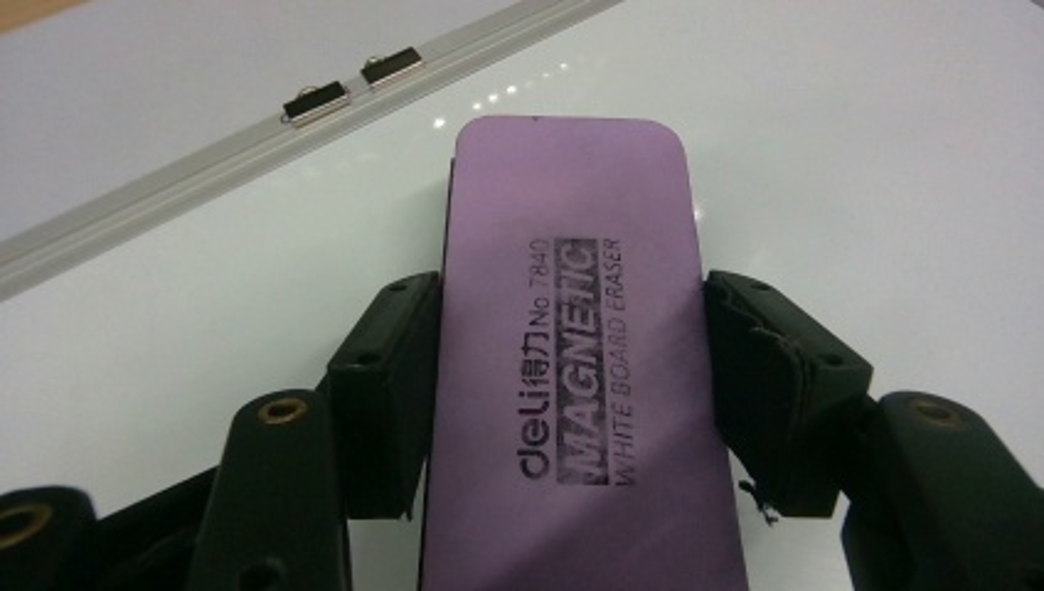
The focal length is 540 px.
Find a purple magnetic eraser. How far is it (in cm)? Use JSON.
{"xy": [582, 503], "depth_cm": 7.8}
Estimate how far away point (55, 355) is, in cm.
13.3
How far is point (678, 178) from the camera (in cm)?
10.3
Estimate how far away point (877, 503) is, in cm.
6.2
